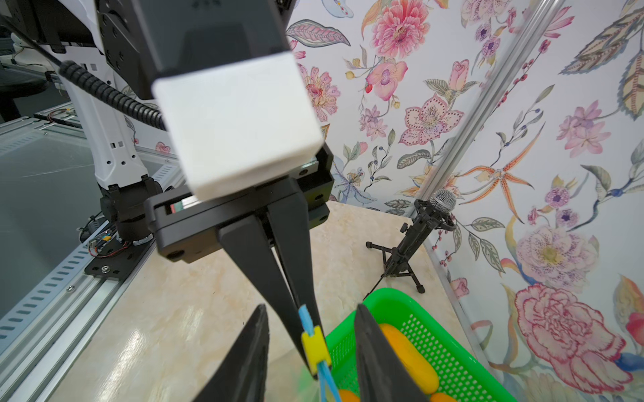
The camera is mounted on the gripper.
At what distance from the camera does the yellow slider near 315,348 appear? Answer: Roughly 4.0 in.
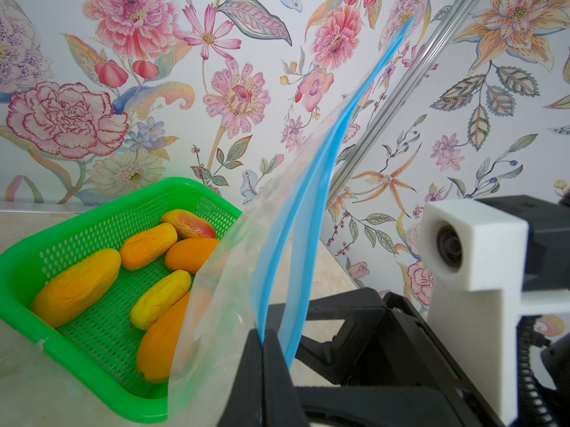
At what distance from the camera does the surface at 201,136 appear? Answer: Roughly 20.1 in.
